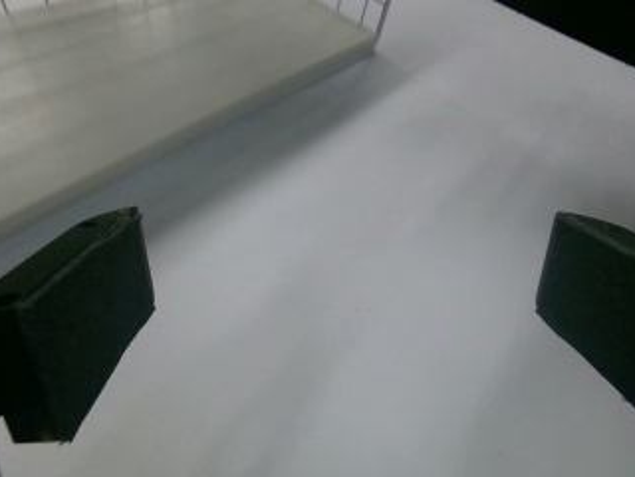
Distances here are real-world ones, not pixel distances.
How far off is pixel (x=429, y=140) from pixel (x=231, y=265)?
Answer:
~6.9 inches
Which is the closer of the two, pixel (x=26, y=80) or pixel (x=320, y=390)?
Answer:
pixel (x=320, y=390)
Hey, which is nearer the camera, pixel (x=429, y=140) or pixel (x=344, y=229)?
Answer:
pixel (x=344, y=229)
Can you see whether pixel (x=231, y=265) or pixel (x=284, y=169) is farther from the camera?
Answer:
pixel (x=284, y=169)
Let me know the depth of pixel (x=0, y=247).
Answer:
~7.5 inches
